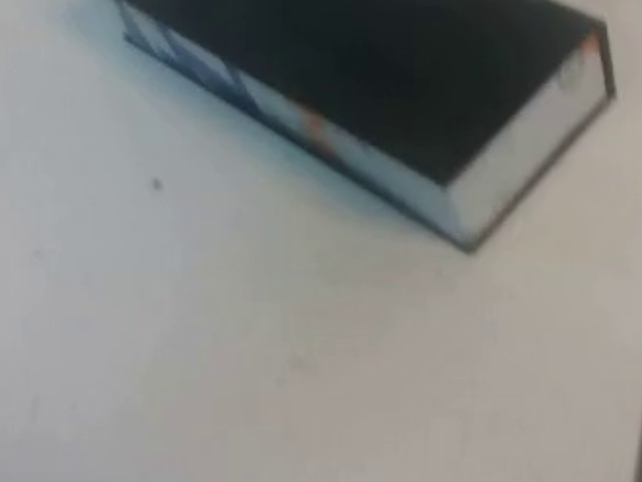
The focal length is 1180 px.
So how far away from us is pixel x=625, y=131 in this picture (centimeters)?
38.5

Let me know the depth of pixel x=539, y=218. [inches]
14.8

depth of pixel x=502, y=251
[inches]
14.7

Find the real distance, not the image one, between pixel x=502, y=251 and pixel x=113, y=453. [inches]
5.5

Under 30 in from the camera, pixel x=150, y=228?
yes

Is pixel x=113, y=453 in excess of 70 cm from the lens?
no

